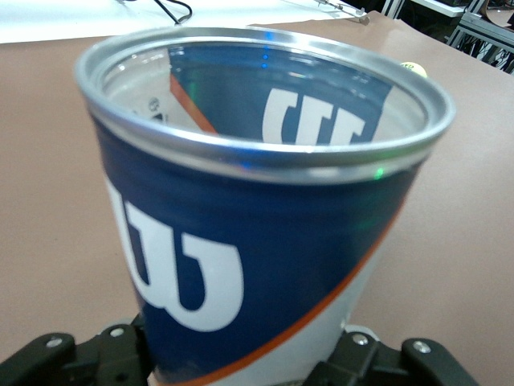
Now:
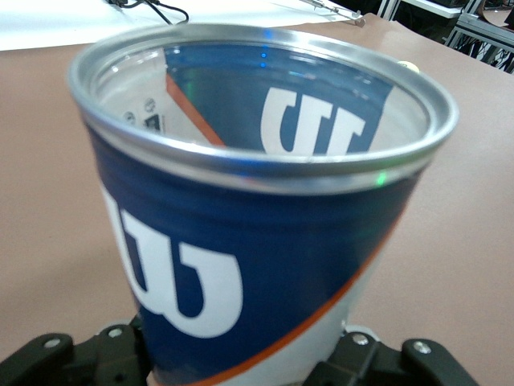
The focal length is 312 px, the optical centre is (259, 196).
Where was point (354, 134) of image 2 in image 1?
moved
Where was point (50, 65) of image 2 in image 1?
[53, 59]
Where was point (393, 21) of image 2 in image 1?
[397, 19]
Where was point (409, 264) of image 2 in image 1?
[414, 269]
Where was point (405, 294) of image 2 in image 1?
[411, 300]
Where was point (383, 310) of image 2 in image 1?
[390, 316]
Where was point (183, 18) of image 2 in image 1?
[186, 12]
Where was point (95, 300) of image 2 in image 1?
[105, 303]
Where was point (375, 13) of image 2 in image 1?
[379, 11]
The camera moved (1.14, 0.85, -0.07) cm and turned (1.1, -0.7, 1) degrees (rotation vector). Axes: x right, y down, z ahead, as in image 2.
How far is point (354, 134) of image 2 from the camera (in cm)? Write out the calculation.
Same point in image 1: it moved, so can't triangulate
Estimated depth ≈ 12.8 cm
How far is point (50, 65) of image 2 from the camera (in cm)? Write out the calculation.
Same point in image 1: (53, 59)
Lens distortion: small
Corrected for the turn = (53, 59) rotated by (-1.1, 0.7, -1) degrees = (58, 71)
Disparity in x = 58 - 50 = 8 px, too small to triangulate
Estimated depth ≈ 45.8 cm
